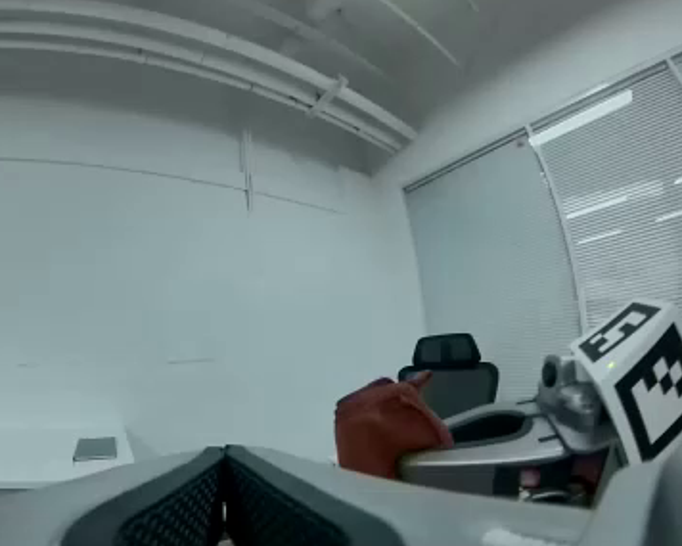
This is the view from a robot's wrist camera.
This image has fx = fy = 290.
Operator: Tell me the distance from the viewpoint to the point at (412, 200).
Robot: 264 centimeters
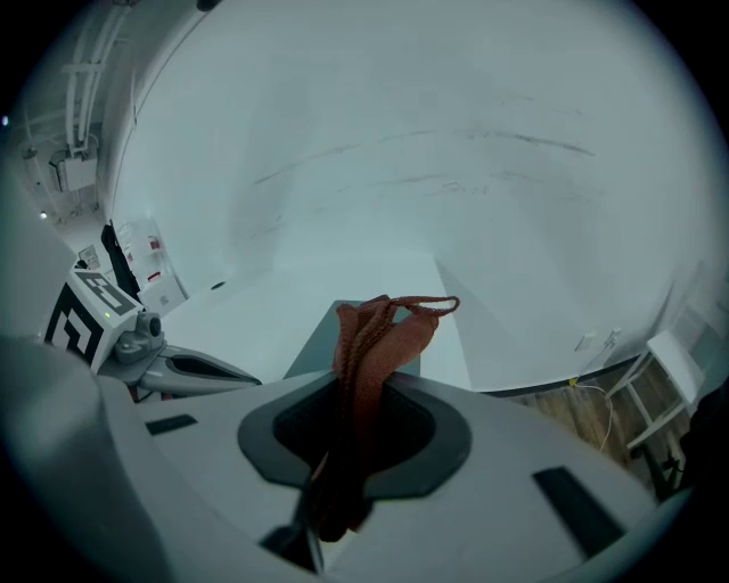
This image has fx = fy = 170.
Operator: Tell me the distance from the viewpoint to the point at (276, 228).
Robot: 52 centimeters
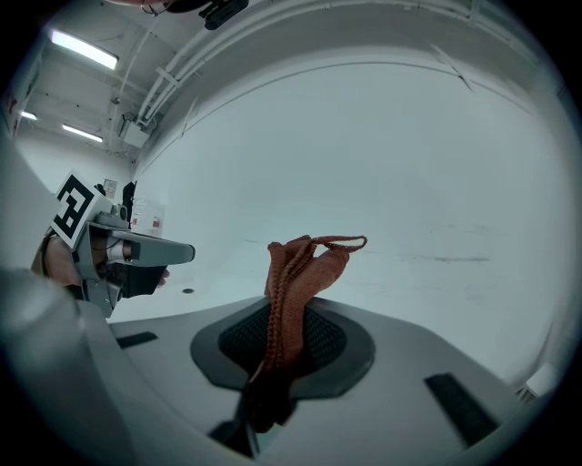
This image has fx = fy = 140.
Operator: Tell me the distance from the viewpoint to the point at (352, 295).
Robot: 41 centimeters
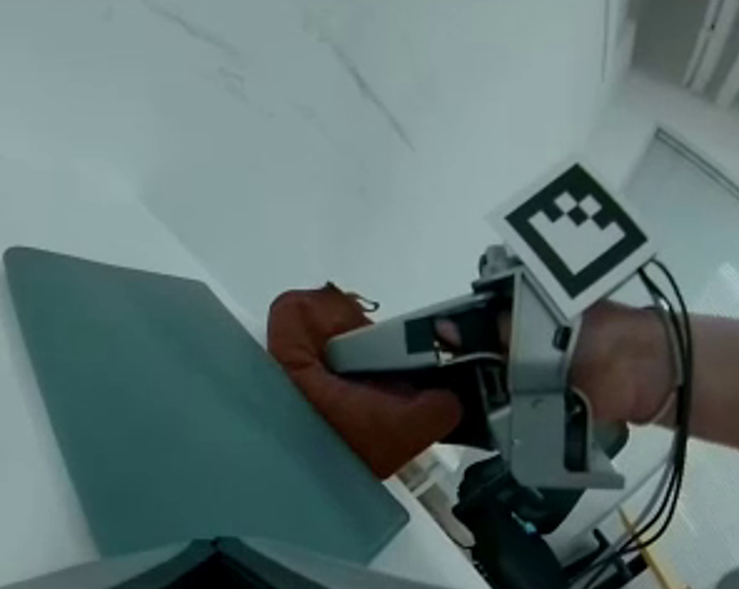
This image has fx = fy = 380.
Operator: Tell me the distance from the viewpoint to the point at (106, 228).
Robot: 26 centimeters
